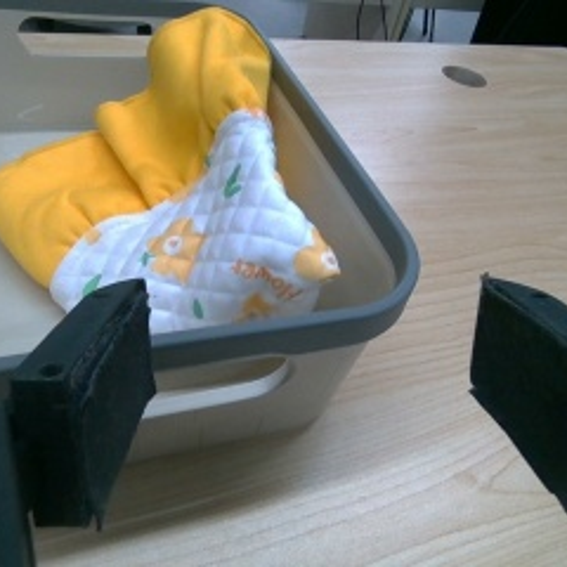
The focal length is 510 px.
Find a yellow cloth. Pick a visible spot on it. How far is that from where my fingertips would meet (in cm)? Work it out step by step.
Where the fingertips would meet: pixel (306, 313), depth: about 11.2 cm
Yellow cloth: pixel (102, 176), depth: about 26.7 cm
Forward = object depth - fingertip depth = 26.7 - 11.2 = 15.5 cm
Right of the fingertips: about -9.2 cm
Down from the fingertips: about -6.2 cm
Distance = sqrt(forward^2 + right^2 + down^2) = sqrt(15.5^2 + (-9.2)^2 + (-6.2)^2) = 19.1 cm
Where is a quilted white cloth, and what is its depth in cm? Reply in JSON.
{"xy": [227, 251], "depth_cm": 20.1}
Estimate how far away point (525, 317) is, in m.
0.084
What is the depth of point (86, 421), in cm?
6.9
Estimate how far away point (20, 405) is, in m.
0.067
